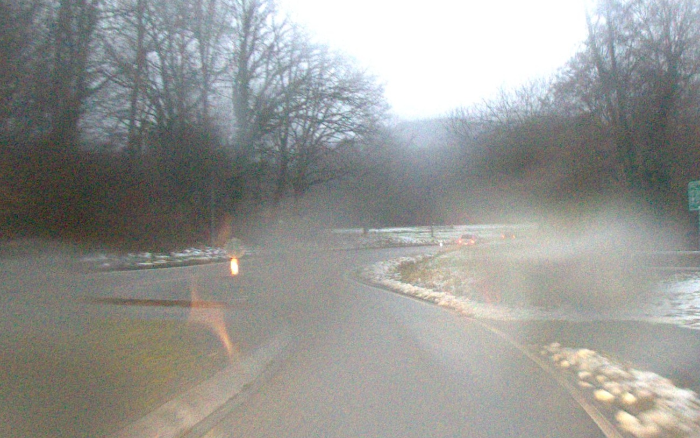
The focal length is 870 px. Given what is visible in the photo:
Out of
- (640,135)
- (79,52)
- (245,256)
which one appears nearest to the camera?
(245,256)

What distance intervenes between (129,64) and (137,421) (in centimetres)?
3985

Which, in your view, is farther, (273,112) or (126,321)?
(273,112)

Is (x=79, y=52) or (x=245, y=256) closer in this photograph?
(x=245, y=256)

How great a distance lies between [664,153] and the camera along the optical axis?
1282 inches

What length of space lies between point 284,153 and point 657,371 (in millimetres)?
63246

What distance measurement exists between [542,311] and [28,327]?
11.0m

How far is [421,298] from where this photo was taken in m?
23.4

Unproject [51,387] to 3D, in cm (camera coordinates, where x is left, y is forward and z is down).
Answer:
(264, 787, 143)

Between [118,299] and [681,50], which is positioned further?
[681,50]

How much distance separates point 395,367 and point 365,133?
223ft

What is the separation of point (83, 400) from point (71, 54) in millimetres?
37897

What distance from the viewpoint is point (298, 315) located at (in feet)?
60.0

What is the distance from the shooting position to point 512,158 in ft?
189

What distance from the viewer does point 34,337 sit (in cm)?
1154

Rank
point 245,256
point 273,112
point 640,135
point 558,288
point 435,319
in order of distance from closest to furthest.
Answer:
point 435,319, point 558,288, point 245,256, point 640,135, point 273,112

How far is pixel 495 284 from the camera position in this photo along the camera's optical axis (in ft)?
87.8

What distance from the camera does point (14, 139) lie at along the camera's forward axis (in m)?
38.6

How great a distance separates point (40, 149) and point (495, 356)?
106ft

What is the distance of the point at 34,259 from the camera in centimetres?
3665

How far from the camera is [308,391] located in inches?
341

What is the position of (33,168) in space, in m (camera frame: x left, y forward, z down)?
(13.67, 38.62, -2.10)

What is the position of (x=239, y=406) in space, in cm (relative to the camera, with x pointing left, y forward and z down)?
(99, 790, 161)
